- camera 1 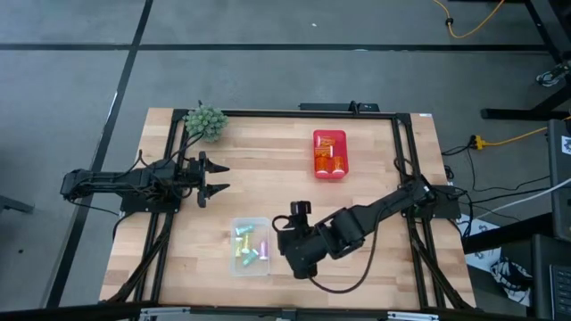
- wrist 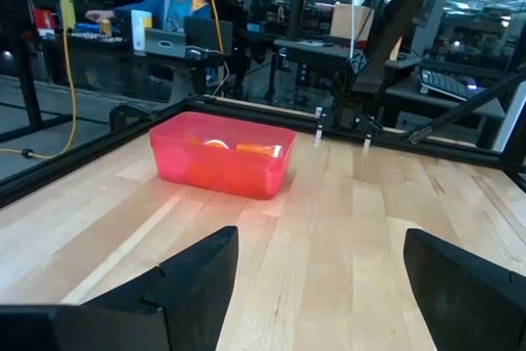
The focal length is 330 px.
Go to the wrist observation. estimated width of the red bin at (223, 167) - 0.180 m
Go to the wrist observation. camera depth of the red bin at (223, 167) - 0.422 m
